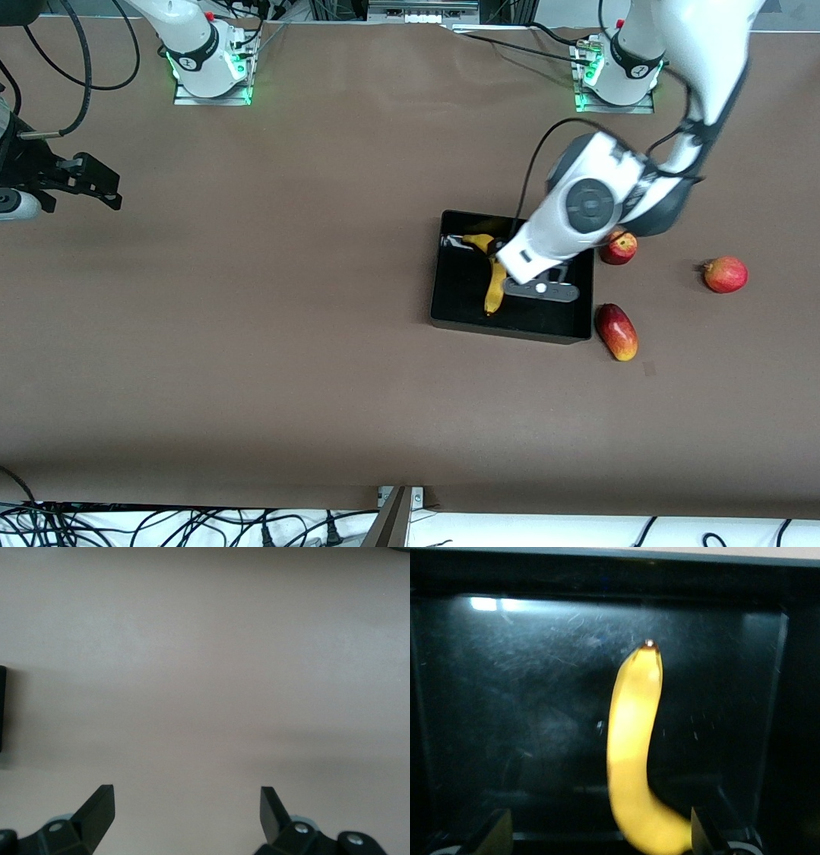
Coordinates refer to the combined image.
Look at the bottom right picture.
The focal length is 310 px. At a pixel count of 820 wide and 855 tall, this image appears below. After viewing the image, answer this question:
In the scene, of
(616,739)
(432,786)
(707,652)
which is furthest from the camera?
(432,786)

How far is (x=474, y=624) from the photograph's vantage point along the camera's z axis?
0.786ft

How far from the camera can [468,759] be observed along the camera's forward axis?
0.875 ft

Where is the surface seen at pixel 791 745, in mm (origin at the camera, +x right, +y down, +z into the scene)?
(141, 36, 238)

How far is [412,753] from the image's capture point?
247 mm

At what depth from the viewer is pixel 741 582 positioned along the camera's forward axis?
6.83 inches

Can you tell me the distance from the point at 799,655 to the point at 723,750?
0.101 metres

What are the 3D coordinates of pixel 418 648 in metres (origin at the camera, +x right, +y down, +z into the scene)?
(-0.156, -0.042, 0.243)

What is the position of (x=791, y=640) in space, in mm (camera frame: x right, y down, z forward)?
(142, -48, 240)

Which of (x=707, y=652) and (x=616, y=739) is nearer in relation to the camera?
(x=616, y=739)

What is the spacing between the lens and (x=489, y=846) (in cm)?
12.6

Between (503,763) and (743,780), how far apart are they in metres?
0.217

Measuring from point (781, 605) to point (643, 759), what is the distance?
0.540 feet

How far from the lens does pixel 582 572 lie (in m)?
0.168

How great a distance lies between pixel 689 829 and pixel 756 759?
3.45 inches

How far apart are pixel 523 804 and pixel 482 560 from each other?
0.209 metres

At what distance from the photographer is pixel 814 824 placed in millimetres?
211

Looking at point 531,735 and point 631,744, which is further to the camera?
point 531,735

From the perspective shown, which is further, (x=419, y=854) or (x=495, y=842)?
(x=419, y=854)

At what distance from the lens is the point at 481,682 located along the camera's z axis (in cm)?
25.1

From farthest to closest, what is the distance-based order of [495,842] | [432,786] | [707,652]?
[432,786] → [707,652] → [495,842]

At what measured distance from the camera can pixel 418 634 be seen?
0.790ft

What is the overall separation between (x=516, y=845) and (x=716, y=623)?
26.1 cm
